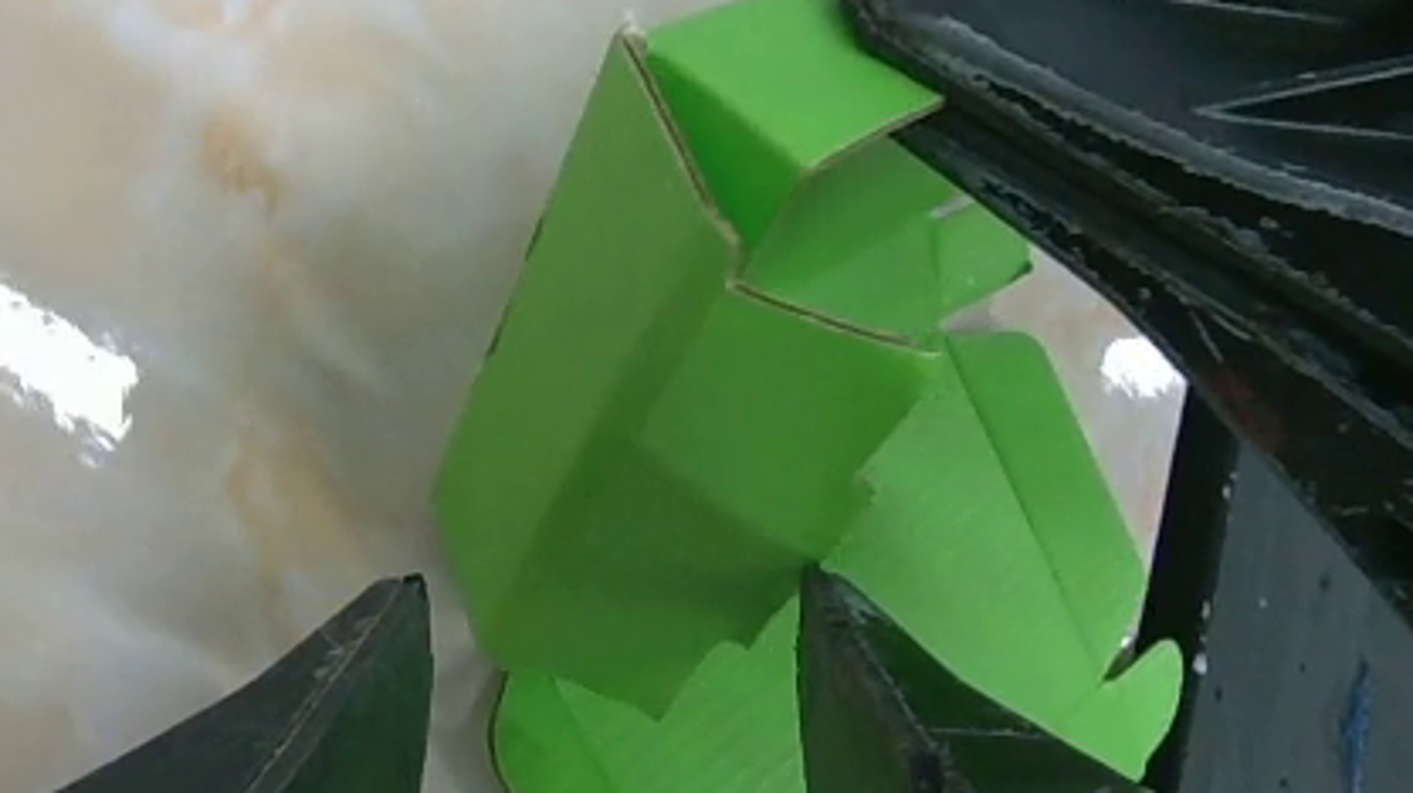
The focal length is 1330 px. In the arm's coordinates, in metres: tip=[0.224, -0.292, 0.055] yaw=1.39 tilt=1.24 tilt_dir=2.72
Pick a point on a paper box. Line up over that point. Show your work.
Paper box: pixel (669, 401)
Where the gripper would land: (608, 609)
Error right in the image ~ -0.010 m (as if seen from straight overhead; perspective puts the point's pixel right of the landing spot)
Error up in the image ~ 0.015 m
Image right, in the arm's axes = (cos(yaw), sin(yaw)) = (cos(1.39), sin(1.39)) = (0.180, 0.984)
Image up, in the arm's axes = (-sin(yaw), cos(yaw)) = (-0.984, 0.180)
Move = error right * image right + error up * image up = -0.010 * (0.180, 0.984) + 0.015 * (-0.984, 0.180) = (-0.017, -0.007) m
Goal = tip + move = (0.224, -0.292) + (-0.017, -0.007) = (0.207, -0.299) m
Distance to move = sqrt((-0.017)**2 + (-0.007)**2) = 0.018 m
Lined up to begin with (within 0.02 m)? 0.018 < 0.02, so yes
